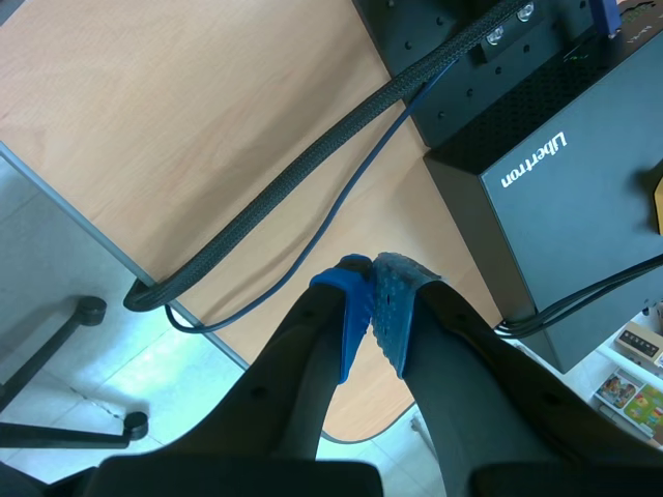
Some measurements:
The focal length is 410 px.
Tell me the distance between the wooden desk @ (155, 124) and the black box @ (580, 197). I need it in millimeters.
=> roughly 315 mm
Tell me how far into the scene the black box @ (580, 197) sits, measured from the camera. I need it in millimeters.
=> Maybe 313 mm.
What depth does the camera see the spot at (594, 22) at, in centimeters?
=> That's 31.7 cm.
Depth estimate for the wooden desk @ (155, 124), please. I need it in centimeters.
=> It's about 26.8 cm away.
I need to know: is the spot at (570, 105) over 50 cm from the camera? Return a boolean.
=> false
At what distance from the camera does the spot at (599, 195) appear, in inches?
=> Maybe 12.5 in.
